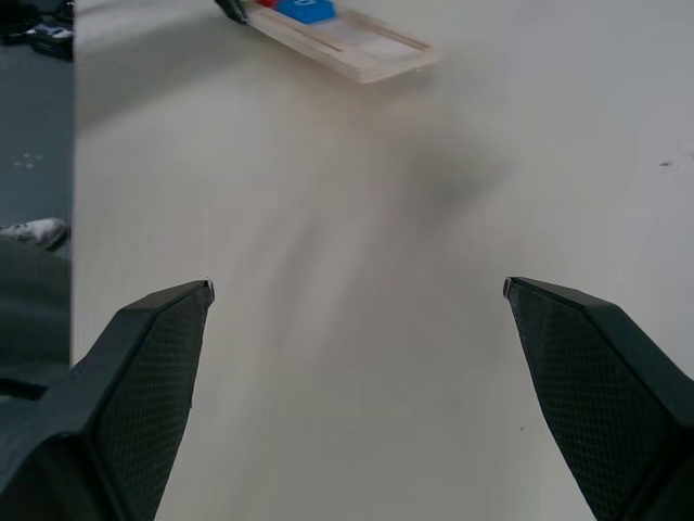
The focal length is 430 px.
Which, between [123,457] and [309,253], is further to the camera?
[309,253]

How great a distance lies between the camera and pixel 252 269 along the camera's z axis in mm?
214

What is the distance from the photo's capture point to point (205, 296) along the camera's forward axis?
0.10m

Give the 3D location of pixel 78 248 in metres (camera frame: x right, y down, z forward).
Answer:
(-0.147, -0.006, 0.237)

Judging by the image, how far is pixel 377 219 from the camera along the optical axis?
0.22 m

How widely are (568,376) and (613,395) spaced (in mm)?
12

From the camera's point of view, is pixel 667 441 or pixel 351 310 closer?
pixel 667 441

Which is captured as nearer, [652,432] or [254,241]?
[652,432]

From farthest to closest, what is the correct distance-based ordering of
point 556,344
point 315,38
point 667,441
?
point 315,38 > point 556,344 > point 667,441

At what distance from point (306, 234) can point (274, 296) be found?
1.50 inches

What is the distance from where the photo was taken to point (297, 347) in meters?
0.18

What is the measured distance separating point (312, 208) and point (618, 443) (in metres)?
0.19

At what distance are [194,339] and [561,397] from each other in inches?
2.92

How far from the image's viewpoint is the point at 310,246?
0.22 metres

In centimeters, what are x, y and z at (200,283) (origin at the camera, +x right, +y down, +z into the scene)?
(-3.3, 0.6, 10.0)

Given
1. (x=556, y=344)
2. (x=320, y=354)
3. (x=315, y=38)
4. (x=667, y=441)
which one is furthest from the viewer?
(x=315, y=38)

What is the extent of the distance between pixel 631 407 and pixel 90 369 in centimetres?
7.9

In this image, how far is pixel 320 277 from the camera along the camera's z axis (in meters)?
0.20

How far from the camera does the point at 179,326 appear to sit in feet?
0.27

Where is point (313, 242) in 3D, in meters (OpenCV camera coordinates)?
(-0.014, -0.009, 0.218)

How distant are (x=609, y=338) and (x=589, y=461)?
0.02 m

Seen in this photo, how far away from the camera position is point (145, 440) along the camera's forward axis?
66mm

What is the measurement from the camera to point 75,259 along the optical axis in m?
0.23
